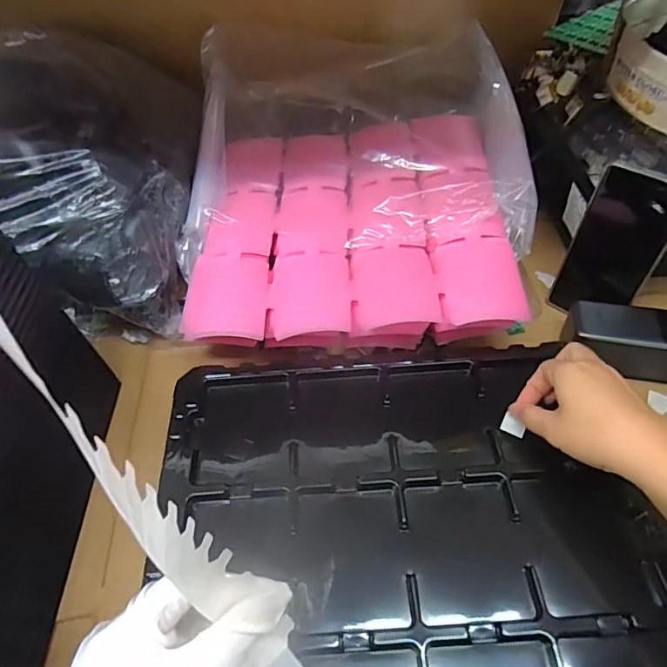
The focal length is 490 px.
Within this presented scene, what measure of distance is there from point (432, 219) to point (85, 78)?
367 mm

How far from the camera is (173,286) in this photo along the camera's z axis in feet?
1.75

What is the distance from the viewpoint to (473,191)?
499mm

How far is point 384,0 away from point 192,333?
0.67 m

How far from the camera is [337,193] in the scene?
1.817ft

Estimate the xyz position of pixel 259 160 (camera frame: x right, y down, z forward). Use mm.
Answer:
(-89, -209, 592)

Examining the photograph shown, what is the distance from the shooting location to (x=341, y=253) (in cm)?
49.9

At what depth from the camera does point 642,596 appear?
1.127 feet

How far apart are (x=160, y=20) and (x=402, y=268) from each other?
1.734 feet

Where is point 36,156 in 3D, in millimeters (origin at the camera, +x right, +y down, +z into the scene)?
(-273, -163, 450)

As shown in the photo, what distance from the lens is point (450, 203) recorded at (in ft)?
1.65

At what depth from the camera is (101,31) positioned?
638mm

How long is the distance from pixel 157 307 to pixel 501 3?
2.334ft

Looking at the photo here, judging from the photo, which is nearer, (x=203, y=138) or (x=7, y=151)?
(x=7, y=151)

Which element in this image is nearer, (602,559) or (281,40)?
(602,559)

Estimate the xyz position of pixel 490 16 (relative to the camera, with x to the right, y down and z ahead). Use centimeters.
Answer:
(25.1, -50.5, 78.1)

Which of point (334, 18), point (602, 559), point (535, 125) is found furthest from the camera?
point (334, 18)

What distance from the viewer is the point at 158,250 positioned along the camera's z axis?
1.683ft

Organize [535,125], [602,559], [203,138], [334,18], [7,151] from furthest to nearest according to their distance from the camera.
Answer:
[334,18]
[535,125]
[203,138]
[7,151]
[602,559]

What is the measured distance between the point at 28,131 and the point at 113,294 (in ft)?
0.55

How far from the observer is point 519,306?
43.6 cm

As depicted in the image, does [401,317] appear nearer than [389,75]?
Yes

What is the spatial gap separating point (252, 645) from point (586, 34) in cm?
66.2
